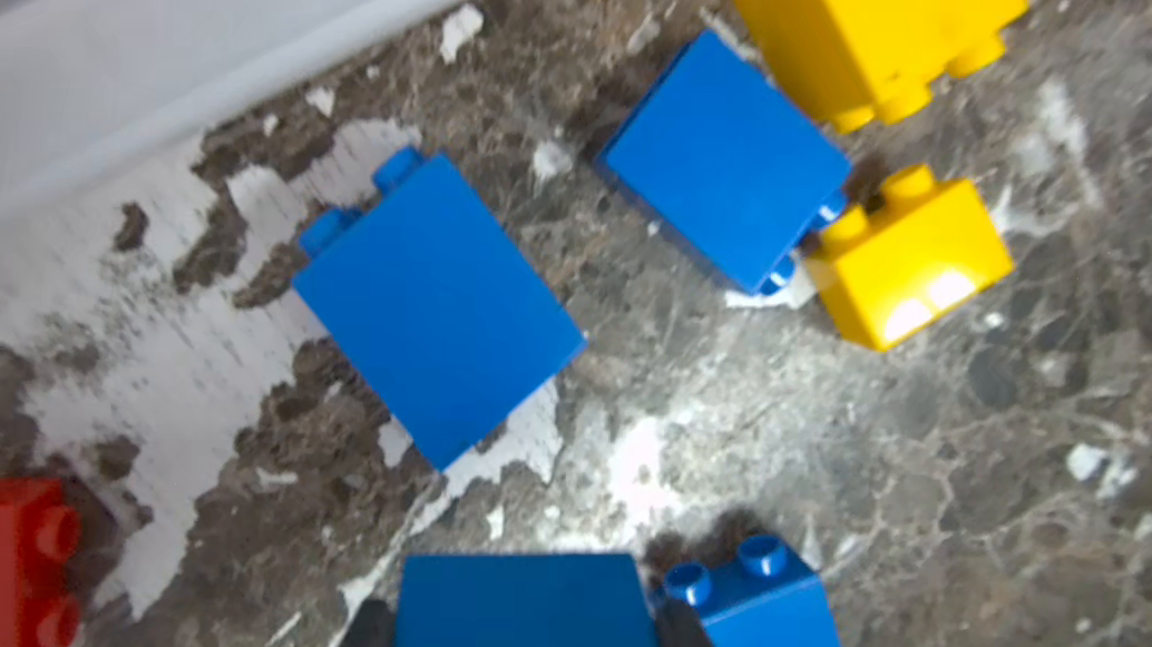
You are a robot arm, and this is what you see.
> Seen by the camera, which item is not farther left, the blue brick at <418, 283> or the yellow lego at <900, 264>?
the yellow lego
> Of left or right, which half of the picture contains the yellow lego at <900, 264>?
right
